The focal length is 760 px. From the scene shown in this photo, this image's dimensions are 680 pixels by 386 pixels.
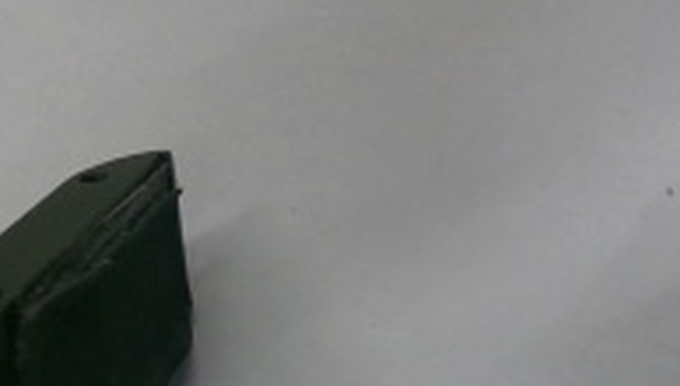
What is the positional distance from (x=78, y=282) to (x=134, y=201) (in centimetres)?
1.4

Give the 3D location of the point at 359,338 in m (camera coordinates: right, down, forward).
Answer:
(0.003, 0.020, 0.103)

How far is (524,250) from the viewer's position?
105 millimetres

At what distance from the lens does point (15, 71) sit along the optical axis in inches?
5.03

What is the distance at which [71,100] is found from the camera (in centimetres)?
12.4

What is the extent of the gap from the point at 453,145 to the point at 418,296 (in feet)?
0.080

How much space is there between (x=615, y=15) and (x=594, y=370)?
0.195 ft

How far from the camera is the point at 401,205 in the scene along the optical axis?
11.0cm

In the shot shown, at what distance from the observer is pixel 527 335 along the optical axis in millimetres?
100

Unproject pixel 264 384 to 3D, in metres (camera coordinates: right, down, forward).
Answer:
(-0.010, 0.025, 0.101)

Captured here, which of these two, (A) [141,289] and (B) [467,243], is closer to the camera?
(A) [141,289]

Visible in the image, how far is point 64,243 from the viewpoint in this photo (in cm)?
7.4

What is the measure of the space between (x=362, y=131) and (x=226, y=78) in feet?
0.078

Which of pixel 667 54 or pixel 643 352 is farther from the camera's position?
pixel 667 54

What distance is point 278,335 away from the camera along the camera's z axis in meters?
0.104

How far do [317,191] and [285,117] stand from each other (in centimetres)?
1.4

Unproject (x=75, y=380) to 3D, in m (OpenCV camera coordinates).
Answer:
(-0.024, 0.017, 0.072)

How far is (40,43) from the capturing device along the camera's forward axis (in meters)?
0.130

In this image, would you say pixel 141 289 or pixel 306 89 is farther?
pixel 306 89

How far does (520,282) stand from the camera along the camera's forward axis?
4.07 inches
